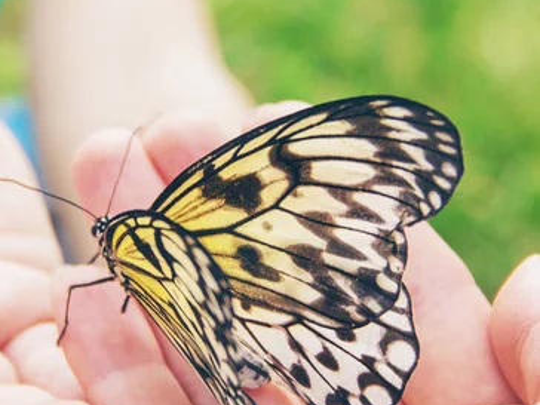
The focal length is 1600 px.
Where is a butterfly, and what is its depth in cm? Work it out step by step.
Location: (292, 258)
Endpoints: (203, 380), (414, 104)
Apparent span = √((414 − 203)² + (380 − 104)²) = 347 px
Real span ≈ 7.0 cm
Distance from the camera = focal length × real span / apparent span = 1600 × 7.0 / 347 = 32.3 cm
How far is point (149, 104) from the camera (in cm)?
45.7
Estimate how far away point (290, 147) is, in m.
0.324
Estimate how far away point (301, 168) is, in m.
0.325
